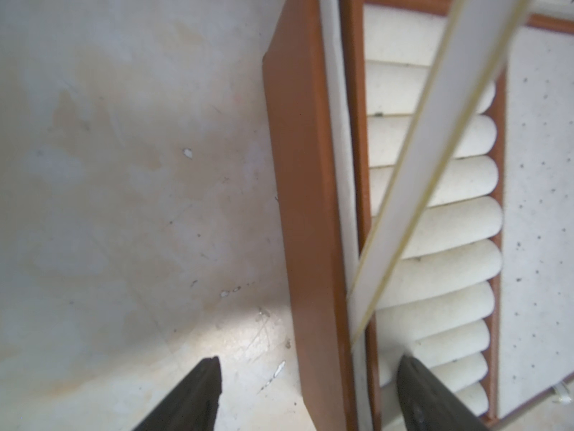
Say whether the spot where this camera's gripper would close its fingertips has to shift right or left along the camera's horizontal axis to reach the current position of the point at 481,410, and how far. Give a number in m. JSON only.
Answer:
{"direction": "right", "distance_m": 0.068}

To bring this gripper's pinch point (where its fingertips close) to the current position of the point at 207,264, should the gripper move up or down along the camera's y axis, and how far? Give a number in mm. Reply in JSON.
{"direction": "up", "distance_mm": 33}

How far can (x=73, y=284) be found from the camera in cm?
9.9

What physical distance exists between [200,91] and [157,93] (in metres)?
0.017

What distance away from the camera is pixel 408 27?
0.230 ft

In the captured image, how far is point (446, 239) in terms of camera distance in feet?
0.251

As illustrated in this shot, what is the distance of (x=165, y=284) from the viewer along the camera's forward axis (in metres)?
0.108

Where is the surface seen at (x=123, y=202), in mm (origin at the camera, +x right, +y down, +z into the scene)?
(-66, -5, 102)

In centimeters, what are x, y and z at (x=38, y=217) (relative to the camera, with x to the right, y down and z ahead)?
(-9.2, 0.1, 9.5)

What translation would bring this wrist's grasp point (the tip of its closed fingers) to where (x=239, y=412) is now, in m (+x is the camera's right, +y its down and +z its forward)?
(-0.030, 0.040, 0.029)

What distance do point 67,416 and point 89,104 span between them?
0.384 feet

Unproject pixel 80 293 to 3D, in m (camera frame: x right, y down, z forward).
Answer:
(-0.082, 0.029, 0.100)

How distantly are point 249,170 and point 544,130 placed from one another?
0.392ft

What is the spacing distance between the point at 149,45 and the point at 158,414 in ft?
0.394

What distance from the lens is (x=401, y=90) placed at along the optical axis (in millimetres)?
69

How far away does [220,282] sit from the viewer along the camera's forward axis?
0.378ft

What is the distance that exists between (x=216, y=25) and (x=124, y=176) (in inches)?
2.79

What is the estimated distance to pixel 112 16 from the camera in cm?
9.8

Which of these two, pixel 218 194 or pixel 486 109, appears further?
pixel 218 194

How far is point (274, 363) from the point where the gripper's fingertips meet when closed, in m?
0.040

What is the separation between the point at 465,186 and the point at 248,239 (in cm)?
9.1

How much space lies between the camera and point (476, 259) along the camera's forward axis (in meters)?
0.081

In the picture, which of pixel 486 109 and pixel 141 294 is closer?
pixel 486 109

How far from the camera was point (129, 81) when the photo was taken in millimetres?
101
